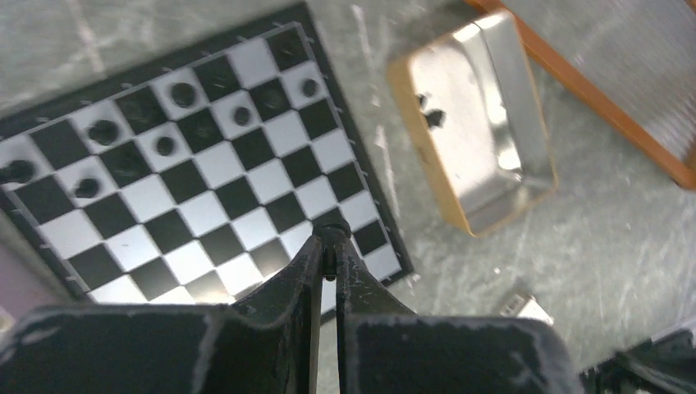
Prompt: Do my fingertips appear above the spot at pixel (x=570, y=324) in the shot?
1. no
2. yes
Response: 2

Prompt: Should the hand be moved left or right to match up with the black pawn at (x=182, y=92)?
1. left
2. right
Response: 1

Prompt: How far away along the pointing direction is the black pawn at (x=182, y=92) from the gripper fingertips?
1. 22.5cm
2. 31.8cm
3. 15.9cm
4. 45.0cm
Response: 3

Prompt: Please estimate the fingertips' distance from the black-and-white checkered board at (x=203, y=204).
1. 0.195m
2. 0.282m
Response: 1

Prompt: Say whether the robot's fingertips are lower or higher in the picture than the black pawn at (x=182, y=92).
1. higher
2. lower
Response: 2

